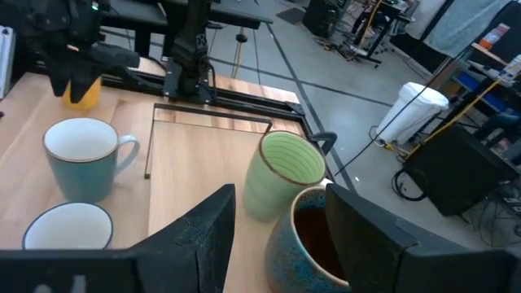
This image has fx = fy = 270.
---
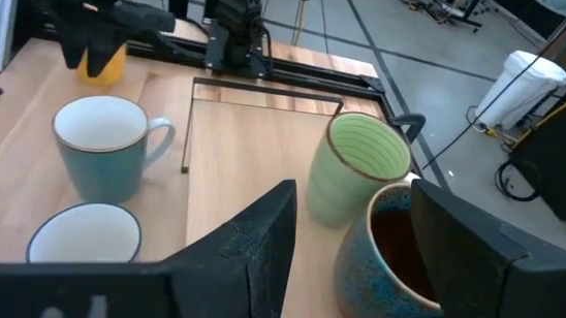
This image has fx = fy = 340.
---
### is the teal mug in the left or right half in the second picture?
left

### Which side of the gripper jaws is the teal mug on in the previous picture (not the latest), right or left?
left

